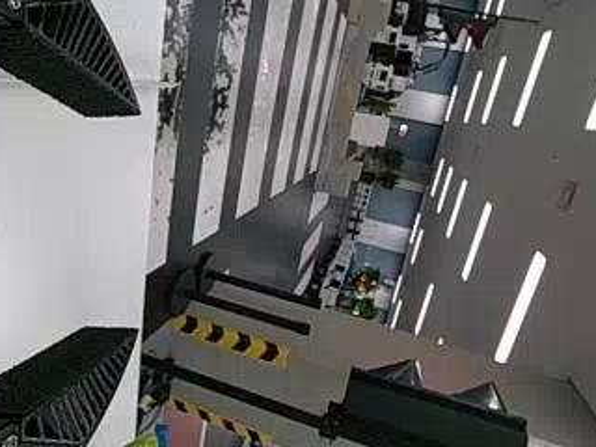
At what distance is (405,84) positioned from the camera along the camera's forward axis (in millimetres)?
9185

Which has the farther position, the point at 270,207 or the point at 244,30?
the point at 270,207

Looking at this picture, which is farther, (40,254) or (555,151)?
(555,151)

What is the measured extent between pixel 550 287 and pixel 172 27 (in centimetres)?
356.9

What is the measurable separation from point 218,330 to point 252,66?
185.8 cm

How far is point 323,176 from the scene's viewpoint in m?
6.791

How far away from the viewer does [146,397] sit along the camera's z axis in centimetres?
241.5

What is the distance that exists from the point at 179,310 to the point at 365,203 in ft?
40.445

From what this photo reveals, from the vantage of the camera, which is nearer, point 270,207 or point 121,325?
point 121,325

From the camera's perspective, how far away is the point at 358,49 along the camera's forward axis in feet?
22.433

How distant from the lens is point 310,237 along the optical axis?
7.657m

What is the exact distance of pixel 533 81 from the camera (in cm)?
548.8

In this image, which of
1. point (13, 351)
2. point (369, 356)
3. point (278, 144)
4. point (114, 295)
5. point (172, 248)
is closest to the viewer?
point (13, 351)

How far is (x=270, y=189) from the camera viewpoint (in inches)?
164.65

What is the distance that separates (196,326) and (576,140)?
3736 mm

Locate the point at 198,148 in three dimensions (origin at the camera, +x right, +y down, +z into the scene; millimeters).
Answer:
(-600, -455, 2406)

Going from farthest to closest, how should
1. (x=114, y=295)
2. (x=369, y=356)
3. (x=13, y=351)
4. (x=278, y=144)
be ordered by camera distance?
(x=278, y=144) > (x=369, y=356) > (x=114, y=295) > (x=13, y=351)

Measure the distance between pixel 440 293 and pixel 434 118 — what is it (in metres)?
7.802

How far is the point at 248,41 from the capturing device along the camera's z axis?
2.703m

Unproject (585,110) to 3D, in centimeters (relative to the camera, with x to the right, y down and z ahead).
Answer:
(263.8, -103.8, 376.7)

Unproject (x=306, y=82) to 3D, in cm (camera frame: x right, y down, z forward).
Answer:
(8.9, -156.1, 446.9)

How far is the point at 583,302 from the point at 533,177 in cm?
205.5

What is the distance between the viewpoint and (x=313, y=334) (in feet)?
9.345
